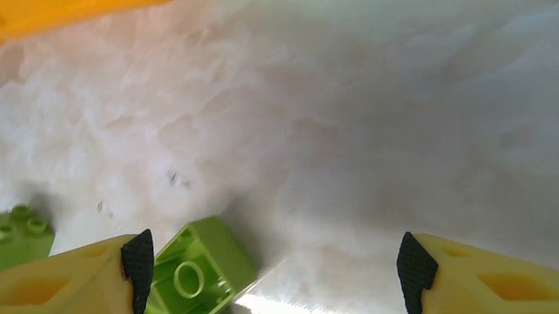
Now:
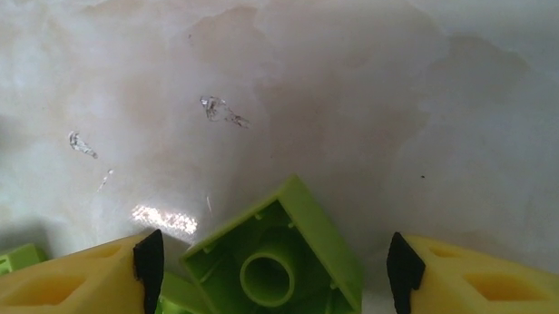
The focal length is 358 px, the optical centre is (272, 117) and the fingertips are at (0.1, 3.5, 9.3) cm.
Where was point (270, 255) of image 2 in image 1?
[188, 262]
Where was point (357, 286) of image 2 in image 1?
[242, 282]
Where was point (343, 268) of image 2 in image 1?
[232, 268]
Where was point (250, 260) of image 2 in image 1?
[180, 266]
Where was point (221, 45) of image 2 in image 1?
[176, 139]
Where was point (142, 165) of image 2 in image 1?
[137, 218]
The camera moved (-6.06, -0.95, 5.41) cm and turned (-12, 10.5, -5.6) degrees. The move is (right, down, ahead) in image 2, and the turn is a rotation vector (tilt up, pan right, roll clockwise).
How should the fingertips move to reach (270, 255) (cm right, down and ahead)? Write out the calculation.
Same point in image 1: (188, 262)
Lens distortion: small
With the camera's turn undone = (188, 262) rotated by (12, -10.5, 5.6) degrees = (112, 175)
Shift in x = 112 - 270 = -158 px
Pixels from centre = 112 - 272 = -160 px
Depth = (focal length × move right - pixels from centre × move ahead) / shift = (358 × (-6.06) - (-160) × 5.41) / (-158) = (-2169.48 - (-865.6)) / (-158) = -1303.88 / (-158) = 8.3 cm
Right of the camera = (x - centre x) × depth / focal length = (270 - 272) × 8.3 / 358 = 0.0 cm
Down from the camera = (y - centre y) × depth / focal length = (255 - 117) × 8.3 / 358 = 3.2 cm
From the fingertips = (right, down, depth) - fingertips = (0.0, 3.2, 8.3) - (0.1, 3.5, 9.3) = (-0.1, -0.3, -1.0) cm
Would the fingertips close on that exact spot? yes
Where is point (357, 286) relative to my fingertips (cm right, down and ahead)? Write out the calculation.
Same point in image 1: (242, 282)
Lens distortion: small
With the camera's turn undone = (242, 282) rotated by (12, -10.5, 5.6) degrees = (166, 195)
Shift in x = 166 - 357 = -191 px
Pixels from centre = 166 - 272 = -106 px
Depth = (focal length × move right - pixels from centre × move ahead) / shift = (358 × (-6.06) - (-106) × 5.41) / (-191) = (-2169.48 - (-573.46)) / (-191) = -1596.02 / (-191) = 8.4 cm
Right of the camera = (x - centre x) × depth / focal length = (357 - 272) × 8.4 / 358 = 2.0 cm
Down from the camera = (y - centre y) × depth / focal length = (286 - 117) × 8.4 / 358 = 4.0 cm
From the fingertips = (right, down, depth) - fingertips = (2.0, 4.0, 8.4) - (0.1, 3.5, 9.3) = (1.9, 0.5, -0.9) cm
Would the fingertips close on that exact spot? yes
